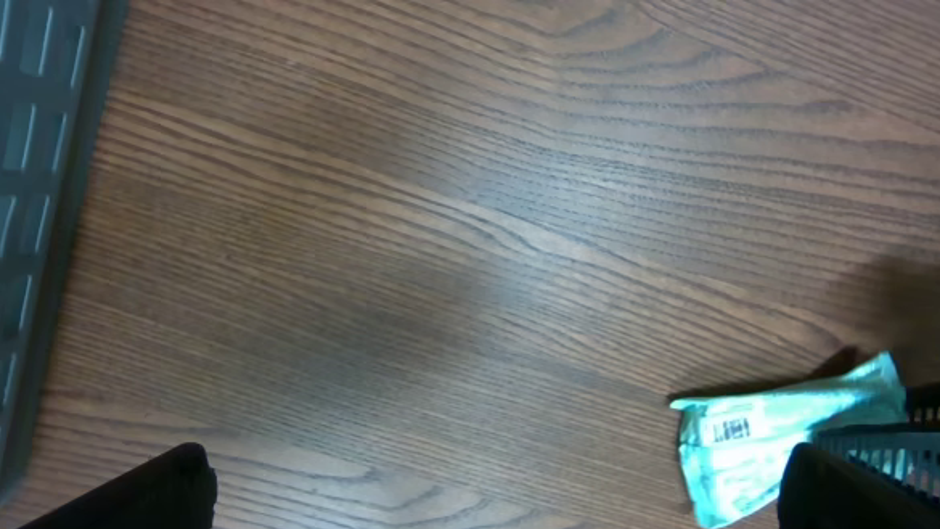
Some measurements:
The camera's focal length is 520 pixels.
Prompt: in the cam frame, jaws up or down toward the grey slatted bin @ (36, 45)
a: down
b: up
Response: b

Prompt: Estimate how far the grey slatted bin @ (36, 45) sits to the left or right of the gripper tips.
a: right: 159 mm
b: left: 159 mm
Response: b

Prompt: What's the lateral misalignment of the teal packet @ (743, 431) relative to the jaws?
a: right: 160 mm
b: left: 160 mm
Response: a

Prompt: How far is the grey slatted bin @ (36, 45) in front of your fingers, counting only the gripper's forward direction?
a: 138 mm
b: 250 mm
c: 77 mm
Response: a

Prompt: Give the along-axis distance from the fingertip plane to the teal packet @ (743, 431).
a: 524 mm
b: 297 mm
c: 168 mm
Response: c

